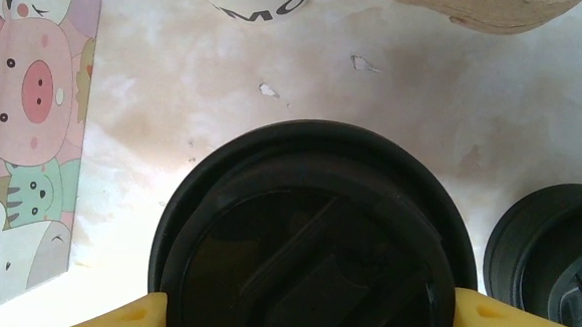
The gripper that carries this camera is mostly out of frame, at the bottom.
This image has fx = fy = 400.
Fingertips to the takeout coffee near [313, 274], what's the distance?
1.3 cm
